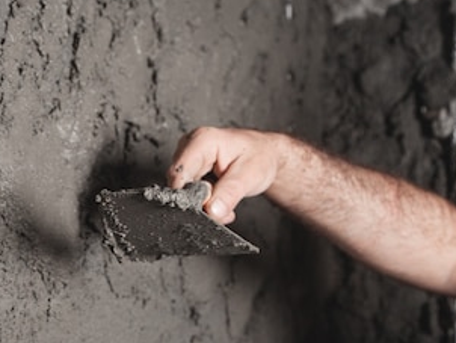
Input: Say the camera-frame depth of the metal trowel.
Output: 71.9 cm
